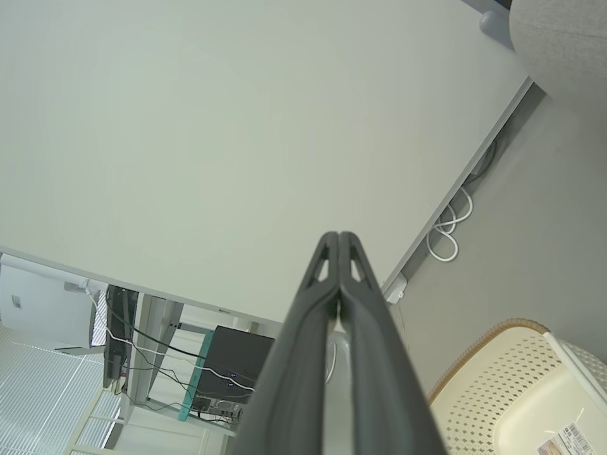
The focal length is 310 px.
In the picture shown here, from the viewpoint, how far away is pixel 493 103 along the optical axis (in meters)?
0.633

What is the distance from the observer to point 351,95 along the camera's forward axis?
640mm

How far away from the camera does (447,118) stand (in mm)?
655

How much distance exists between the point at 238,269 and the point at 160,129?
0.407 metres

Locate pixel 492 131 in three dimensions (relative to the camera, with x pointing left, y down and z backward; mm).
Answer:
(-441, -225, -666)

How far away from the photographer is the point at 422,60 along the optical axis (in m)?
0.597

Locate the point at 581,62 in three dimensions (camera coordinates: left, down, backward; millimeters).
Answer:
(-239, -144, -230)

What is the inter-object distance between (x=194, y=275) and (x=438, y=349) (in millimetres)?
685

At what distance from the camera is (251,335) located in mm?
2369

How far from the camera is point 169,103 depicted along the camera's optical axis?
662 millimetres

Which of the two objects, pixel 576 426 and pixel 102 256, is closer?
pixel 576 426

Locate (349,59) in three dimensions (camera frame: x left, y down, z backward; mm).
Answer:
(-92, -337, -602)

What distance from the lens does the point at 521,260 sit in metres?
0.571

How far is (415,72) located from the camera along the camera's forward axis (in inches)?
24.00

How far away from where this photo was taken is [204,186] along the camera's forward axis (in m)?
0.764

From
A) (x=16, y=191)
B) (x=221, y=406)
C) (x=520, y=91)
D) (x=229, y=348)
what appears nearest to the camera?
(x=520, y=91)

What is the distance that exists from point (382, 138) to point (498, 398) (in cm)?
55.7

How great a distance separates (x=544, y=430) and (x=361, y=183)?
1.908 ft

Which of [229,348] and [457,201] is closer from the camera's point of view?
[457,201]

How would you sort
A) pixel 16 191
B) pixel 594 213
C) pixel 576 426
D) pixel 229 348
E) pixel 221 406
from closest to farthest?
pixel 576 426, pixel 594 213, pixel 16 191, pixel 221 406, pixel 229 348

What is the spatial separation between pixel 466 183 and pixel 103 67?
2.887ft

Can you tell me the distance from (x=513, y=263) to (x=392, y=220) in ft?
1.003
